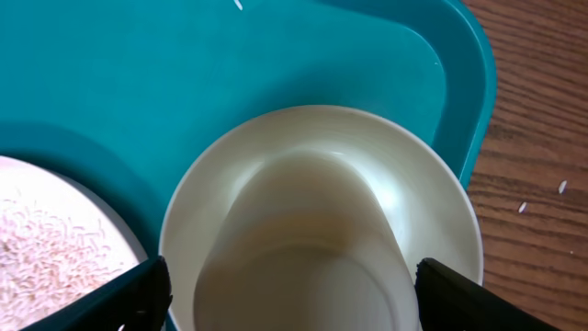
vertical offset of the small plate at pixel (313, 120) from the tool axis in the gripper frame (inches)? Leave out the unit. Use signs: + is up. 1.5
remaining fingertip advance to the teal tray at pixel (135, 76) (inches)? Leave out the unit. 3.7
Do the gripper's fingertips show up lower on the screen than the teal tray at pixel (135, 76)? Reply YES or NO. YES
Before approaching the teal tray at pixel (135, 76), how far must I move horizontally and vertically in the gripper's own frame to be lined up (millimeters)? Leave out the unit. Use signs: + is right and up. (-85, 48)
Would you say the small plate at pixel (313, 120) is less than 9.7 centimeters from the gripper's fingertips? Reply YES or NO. YES
